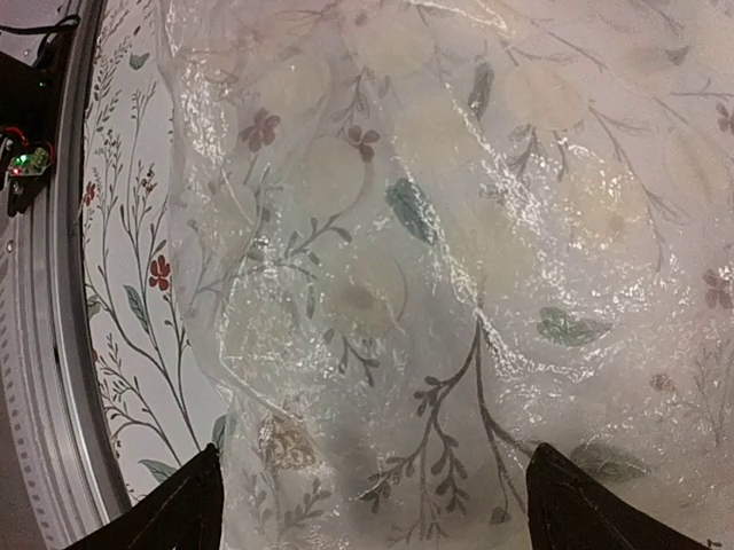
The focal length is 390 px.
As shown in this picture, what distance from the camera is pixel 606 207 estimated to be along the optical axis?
0.10 m

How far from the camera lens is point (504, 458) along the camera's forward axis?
0.10m

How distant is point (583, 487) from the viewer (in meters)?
0.07

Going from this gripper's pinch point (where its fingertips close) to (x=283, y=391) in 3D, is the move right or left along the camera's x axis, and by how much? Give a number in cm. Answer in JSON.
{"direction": "left", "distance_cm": 3.1}

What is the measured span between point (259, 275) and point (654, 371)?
0.451 ft

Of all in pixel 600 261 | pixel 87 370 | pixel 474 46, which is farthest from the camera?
pixel 87 370

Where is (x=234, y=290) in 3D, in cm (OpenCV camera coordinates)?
(-5.1, 0.7, 14.3)

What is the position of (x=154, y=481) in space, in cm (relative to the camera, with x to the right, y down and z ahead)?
(-10.1, 9.8, 14.7)

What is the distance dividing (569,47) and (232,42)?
15.5 centimetres

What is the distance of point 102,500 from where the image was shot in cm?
15.9

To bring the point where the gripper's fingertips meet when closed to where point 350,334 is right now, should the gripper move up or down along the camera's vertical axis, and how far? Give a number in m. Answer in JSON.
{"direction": "up", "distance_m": 0.032}

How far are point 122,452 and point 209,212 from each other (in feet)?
0.42

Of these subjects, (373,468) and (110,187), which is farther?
(110,187)

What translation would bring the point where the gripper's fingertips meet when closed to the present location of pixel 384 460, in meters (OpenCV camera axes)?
(0.004, 0.008, 0.023)

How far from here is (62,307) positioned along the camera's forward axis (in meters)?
0.19

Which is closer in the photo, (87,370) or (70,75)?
(87,370)

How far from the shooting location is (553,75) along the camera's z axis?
115 millimetres

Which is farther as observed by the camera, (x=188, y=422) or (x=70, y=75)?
(x=70, y=75)

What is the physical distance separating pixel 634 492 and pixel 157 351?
19.1 centimetres

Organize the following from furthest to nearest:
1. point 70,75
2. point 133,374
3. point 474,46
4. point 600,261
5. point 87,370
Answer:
point 70,75, point 87,370, point 133,374, point 474,46, point 600,261

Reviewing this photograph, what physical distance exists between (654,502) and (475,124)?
139 mm

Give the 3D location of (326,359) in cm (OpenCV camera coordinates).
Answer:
(-1.4, 2.9, 12.8)

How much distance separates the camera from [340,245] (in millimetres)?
131

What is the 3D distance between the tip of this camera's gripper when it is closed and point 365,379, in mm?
34

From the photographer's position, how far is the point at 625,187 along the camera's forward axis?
4.07 inches

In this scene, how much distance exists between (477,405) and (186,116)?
17.8 centimetres

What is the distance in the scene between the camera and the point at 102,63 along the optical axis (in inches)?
8.42
